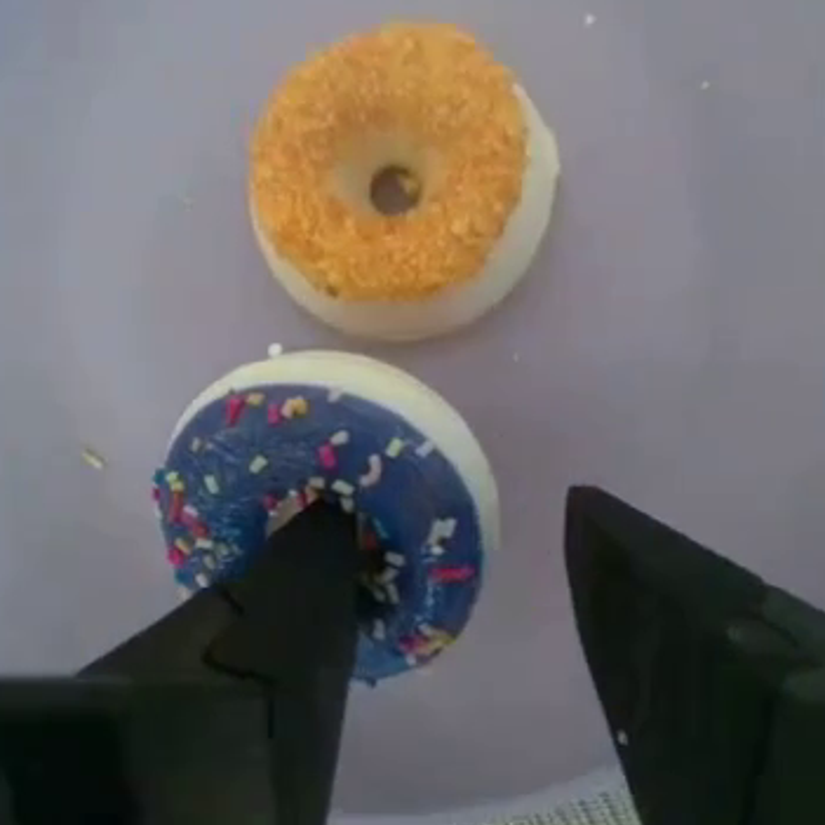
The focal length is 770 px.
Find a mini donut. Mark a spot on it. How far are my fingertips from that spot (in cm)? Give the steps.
Where the fingertips would meet: pixel (453, 540), depth ≈ 10.9 cm
Mini donut: pixel (405, 106), depth ≈ 11.6 cm
Ahead = object depth − fingertip depth = 11.6 − 10.9 = 0.7 cm
Right of the fingertips ≈ -0.6 cm
Down from the fingertips ≈ -6.4 cm
Straight-line distance = √(ahead² + right² + down²) = √(0.7² + (-0.6)² + (-6.4)²) = 6.5 cm
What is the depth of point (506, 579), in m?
0.135
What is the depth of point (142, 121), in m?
0.145
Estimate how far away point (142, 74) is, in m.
0.144
